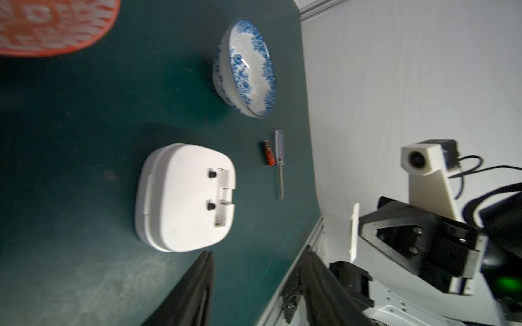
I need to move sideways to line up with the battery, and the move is 0.02 m to the right.
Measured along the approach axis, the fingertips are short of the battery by 0.25 m.
